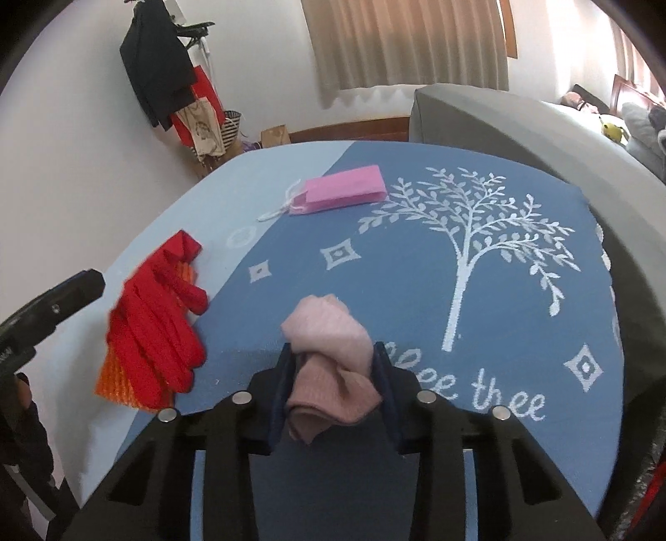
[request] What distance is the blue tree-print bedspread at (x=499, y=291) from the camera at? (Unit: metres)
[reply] 0.139 metres
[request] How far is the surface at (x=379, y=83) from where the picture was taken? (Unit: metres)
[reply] 1.443 metres
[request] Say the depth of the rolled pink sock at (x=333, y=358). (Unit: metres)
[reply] 0.102 metres
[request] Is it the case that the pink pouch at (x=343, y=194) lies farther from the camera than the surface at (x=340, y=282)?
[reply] yes
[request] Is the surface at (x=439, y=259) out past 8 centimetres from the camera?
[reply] yes
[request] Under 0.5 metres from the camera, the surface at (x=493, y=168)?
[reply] yes
